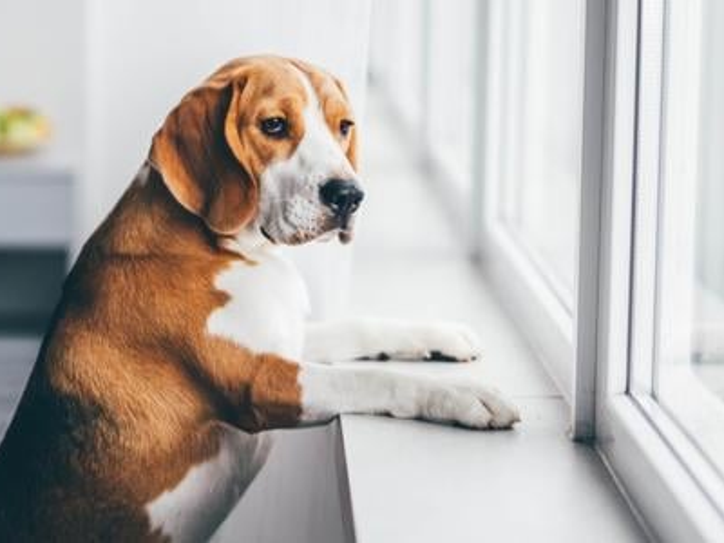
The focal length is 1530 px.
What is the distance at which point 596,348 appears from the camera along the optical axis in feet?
4.57

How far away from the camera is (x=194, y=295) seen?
1268 mm

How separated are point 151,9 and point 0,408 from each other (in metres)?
2.05

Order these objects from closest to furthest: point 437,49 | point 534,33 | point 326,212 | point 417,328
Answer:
point 326,212
point 417,328
point 534,33
point 437,49

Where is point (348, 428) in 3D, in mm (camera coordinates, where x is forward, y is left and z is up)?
(1354, 12, -138)

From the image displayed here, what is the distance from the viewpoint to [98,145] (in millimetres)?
1450

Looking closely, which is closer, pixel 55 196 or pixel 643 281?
pixel 643 281

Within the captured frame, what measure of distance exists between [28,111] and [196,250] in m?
2.77

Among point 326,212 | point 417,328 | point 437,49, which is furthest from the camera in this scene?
point 437,49

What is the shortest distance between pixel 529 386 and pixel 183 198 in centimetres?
47

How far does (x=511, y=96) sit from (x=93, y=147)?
0.92 metres

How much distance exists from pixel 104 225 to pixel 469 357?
1.58 feet

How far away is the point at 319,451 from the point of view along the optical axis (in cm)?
142

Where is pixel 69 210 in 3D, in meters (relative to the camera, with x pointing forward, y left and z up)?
(3.73, 0.70, 0.15)

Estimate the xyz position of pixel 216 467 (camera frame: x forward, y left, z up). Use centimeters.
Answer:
(131, 12, -17)

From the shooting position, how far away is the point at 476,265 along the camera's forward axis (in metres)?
2.27

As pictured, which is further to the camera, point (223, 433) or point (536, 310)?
point (536, 310)

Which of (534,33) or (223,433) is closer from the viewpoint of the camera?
(223,433)

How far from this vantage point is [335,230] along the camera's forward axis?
50.4 inches

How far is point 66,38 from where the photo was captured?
4.09 metres

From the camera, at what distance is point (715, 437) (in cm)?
119

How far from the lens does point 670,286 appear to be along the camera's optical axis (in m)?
1.32

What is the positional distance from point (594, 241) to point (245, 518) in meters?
0.40
